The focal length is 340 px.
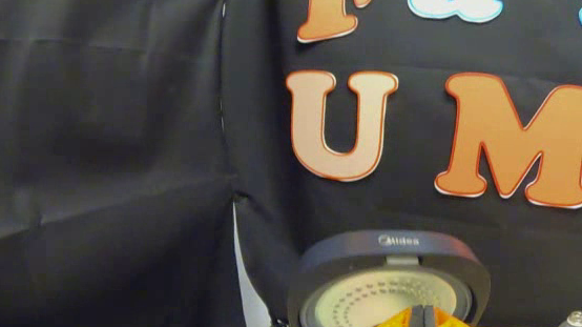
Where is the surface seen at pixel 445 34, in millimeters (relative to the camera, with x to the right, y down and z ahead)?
(340, -354, 675)

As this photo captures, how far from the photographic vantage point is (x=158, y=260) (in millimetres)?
803

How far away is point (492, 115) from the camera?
0.623 meters

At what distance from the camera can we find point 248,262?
3.583 feet

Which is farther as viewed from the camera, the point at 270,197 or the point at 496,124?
the point at 270,197

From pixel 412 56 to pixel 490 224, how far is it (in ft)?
1.613

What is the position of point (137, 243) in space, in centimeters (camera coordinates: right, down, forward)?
(-39.6, 20.8, 74.9)

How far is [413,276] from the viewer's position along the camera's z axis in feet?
0.975

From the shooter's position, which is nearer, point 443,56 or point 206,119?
point 443,56

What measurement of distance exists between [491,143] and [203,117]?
79.4 centimetres

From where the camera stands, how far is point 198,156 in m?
0.965

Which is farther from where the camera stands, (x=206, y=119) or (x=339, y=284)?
(x=206, y=119)

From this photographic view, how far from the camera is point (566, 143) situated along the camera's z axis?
21.07 inches

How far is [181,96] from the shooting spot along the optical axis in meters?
0.913

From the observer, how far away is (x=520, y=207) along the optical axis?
0.607m

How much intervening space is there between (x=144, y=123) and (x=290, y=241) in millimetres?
610

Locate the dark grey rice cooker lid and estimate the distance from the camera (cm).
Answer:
[387, 298], 32.0 cm

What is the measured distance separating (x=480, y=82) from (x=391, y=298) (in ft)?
1.887
